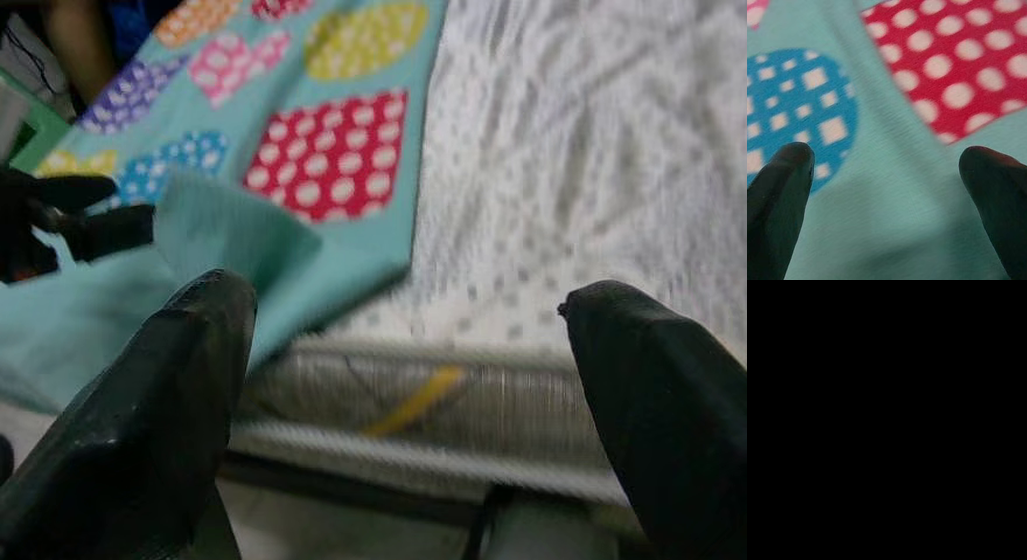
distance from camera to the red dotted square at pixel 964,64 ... 14.4 cm
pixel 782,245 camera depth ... 6.7 cm
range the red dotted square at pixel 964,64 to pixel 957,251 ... 10.2 cm
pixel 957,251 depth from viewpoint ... 10.8 cm
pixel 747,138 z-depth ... 13.9 cm
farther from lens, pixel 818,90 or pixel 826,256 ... pixel 818,90
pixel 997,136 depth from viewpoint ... 13.1 cm
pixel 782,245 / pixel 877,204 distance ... 6.0 cm
